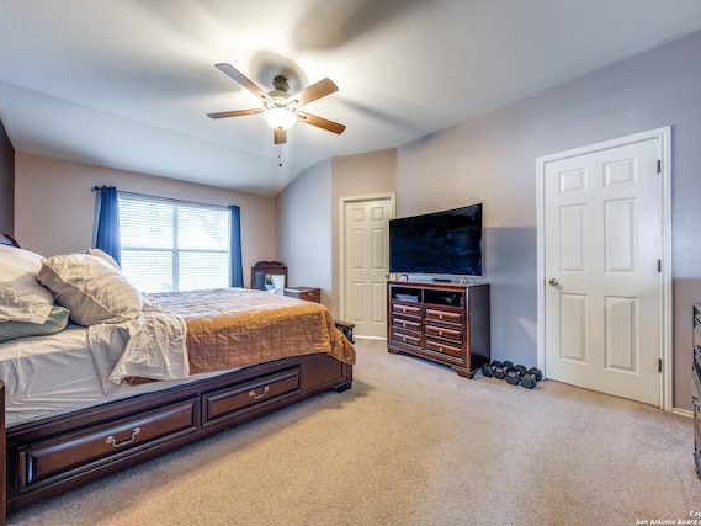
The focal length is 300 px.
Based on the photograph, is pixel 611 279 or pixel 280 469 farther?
pixel 611 279

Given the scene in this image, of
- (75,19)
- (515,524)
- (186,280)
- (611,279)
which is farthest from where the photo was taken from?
(186,280)

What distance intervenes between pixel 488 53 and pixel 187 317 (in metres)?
2.77

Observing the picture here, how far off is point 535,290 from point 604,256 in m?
0.57

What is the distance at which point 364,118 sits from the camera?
10.7 ft

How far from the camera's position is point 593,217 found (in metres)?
2.49

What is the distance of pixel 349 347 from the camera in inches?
95.1

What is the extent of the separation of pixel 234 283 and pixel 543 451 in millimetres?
4557

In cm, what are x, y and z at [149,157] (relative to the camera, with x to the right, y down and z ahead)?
(-259, -136, 387)

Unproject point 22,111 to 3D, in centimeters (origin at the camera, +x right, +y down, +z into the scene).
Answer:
(-314, -145, 286)

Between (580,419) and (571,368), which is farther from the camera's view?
(571,368)

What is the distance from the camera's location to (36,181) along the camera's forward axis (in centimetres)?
351

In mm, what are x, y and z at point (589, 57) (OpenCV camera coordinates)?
(1803, -1551, 2299)

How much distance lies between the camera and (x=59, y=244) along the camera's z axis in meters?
3.67

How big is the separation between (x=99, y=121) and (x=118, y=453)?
3.32 m

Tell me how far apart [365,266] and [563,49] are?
294 centimetres

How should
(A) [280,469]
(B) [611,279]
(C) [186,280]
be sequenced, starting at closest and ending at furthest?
(A) [280,469], (B) [611,279], (C) [186,280]

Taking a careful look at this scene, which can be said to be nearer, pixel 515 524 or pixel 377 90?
pixel 515 524

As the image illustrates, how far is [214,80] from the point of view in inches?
99.3

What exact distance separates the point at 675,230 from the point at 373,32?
2.49 m

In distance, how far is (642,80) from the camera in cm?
225

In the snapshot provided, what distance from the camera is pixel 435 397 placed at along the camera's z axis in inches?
94.6

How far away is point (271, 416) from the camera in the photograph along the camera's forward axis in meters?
2.06
